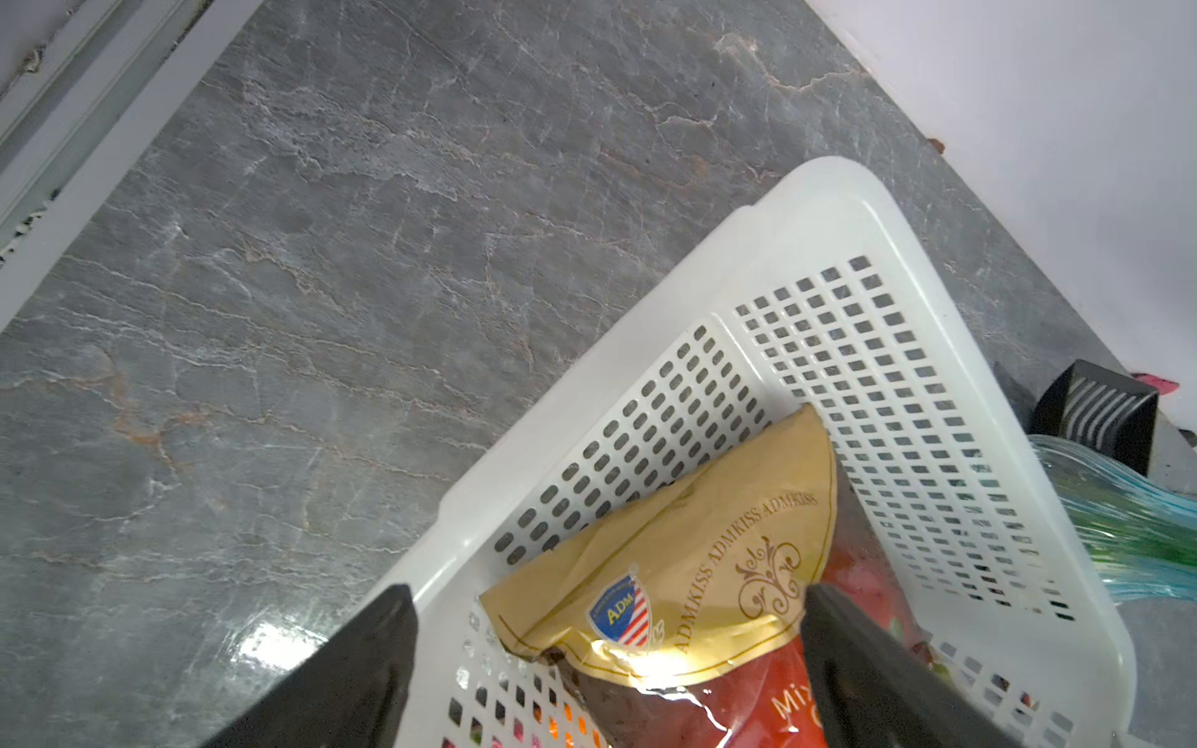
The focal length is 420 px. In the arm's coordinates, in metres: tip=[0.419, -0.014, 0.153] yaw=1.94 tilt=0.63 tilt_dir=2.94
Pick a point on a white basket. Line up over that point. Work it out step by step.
White basket: at (804, 310)
Where the gripper would land: (507, 482)
Error right in the image: about 0.125 m
Error up in the image: about 0.080 m
Image right, in the arm's axes = (cos(yaw), sin(yaw)) = (cos(1.94), sin(1.94)) = (-0.361, 0.933)
Image up, in the arm's axes = (-sin(yaw), cos(yaw)) = (-0.933, -0.361)
Move = error right * image right + error up * image up = 0.125 * (-0.361, 0.933) + 0.080 * (-0.933, -0.361) = (-0.120, 0.088) m
Goal = tip + move = (0.419, -0.014) + (-0.120, 0.088) = (0.299, 0.074) m
Length of the move = sqrt((-0.120)^2 + 0.088^2) = 0.149 m
Already lined up (within 0.02 m)? 0.149 >= 0.02, so no
